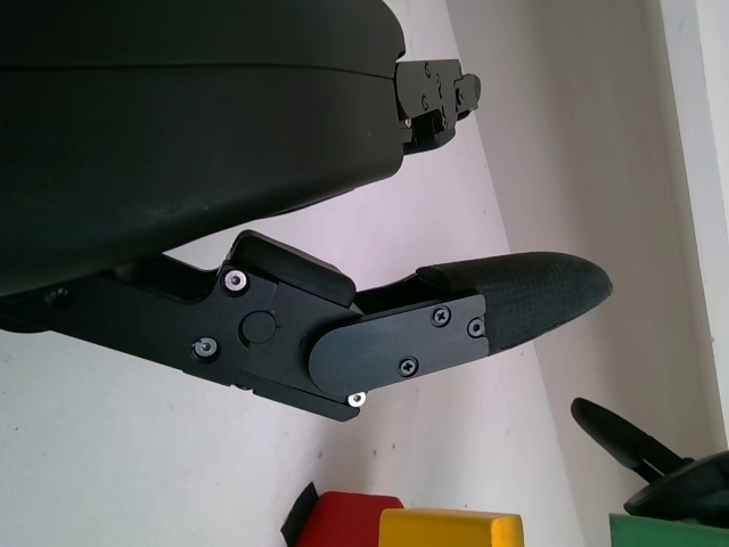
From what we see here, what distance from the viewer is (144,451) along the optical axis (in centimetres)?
16.3

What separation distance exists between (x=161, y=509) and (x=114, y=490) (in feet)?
0.069

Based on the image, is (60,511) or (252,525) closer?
(60,511)

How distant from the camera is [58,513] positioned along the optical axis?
0.457ft

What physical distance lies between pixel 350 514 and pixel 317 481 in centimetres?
2.7

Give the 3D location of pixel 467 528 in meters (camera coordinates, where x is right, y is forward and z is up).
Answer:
(0.040, 0.171, -0.100)

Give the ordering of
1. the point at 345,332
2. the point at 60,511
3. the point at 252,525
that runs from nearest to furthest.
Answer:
1. the point at 345,332
2. the point at 60,511
3. the point at 252,525

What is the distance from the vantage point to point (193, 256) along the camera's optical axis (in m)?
0.194

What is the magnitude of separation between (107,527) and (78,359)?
58 mm

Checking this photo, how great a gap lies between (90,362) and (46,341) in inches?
0.62

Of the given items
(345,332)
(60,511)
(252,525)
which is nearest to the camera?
(345,332)

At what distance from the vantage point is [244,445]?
0.657ft

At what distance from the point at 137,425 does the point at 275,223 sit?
11.8 cm

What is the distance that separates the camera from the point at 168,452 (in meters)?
0.171

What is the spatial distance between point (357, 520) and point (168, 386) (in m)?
0.112

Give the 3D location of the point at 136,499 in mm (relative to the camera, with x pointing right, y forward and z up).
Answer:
(-82, 159, -83)

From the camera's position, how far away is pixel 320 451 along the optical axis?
24.2cm

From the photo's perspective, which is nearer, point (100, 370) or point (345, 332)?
point (345, 332)

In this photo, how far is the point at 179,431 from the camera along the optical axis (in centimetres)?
17.6

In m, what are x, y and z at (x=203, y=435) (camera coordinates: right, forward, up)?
(-0.066, 0.184, -0.069)

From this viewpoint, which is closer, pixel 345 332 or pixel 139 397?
pixel 345 332

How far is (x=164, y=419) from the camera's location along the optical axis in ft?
0.561

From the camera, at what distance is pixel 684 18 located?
1.182 ft
